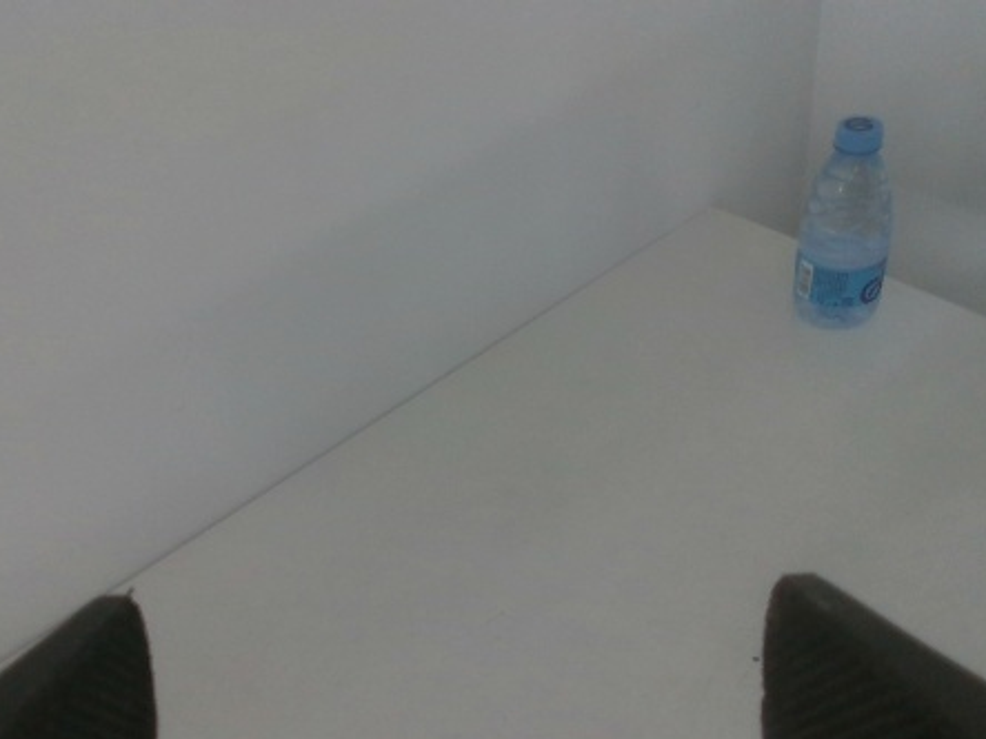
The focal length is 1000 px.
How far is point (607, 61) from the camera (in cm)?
78.2
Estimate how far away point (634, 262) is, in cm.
91.2
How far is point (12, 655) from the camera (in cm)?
69.6
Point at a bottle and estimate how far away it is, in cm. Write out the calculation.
Location: (842, 243)
Endpoints: (831, 328), (862, 117)
Size in pixels = √((862 - 831)² + (328 - 117)²) = 213 px
Actual size ≈ 16.9 cm
Distance = focal length · actual size / size in pixels = 1000 · 16.9 / 213 = 79.3 cm
